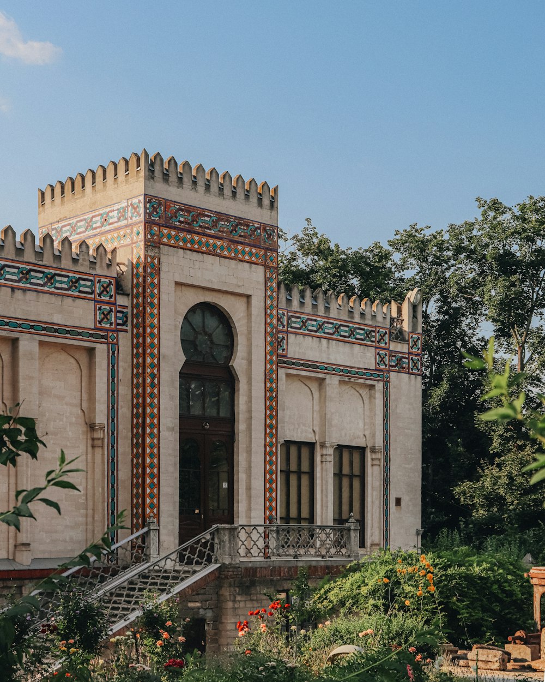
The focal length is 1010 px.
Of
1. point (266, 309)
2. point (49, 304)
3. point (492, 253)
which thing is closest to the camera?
point (49, 304)

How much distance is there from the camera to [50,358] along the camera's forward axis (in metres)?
17.6

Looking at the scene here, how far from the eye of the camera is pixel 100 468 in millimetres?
17828

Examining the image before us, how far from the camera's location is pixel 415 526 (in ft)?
77.2

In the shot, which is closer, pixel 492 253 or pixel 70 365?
pixel 70 365

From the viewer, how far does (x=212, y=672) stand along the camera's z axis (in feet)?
30.4

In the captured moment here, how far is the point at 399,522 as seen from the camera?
2311 centimetres

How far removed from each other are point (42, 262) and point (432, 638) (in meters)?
13.3

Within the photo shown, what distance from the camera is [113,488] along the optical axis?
58.7ft

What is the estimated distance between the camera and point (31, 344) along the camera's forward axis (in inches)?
669

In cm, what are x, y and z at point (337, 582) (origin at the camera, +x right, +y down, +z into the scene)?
(108, 402, 1675)

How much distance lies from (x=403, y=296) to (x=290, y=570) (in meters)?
13.4

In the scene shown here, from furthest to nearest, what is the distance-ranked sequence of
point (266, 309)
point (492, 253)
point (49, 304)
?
1. point (492, 253)
2. point (266, 309)
3. point (49, 304)

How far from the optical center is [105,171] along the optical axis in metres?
19.5

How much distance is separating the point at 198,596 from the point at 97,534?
240 cm

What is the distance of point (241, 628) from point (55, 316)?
7127 millimetres

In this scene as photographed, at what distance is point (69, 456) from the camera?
58.6 feet

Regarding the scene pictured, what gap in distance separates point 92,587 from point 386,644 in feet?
19.7

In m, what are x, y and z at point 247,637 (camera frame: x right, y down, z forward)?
(-0.34, 4.07, 13.83)

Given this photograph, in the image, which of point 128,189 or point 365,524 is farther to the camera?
point 365,524

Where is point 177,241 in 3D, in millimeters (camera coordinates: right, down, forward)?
(-1779, -1871, 18938)

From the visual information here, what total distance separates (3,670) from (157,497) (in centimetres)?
1431

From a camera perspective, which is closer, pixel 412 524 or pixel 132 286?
pixel 132 286
